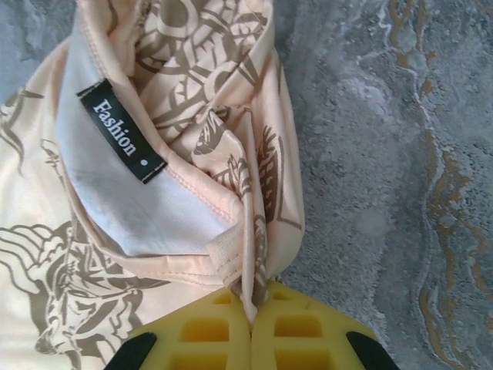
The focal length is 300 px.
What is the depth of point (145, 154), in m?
0.133
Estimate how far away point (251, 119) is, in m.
0.123
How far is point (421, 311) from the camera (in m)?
0.122
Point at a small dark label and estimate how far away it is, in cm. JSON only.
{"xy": [113, 121], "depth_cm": 13.5}
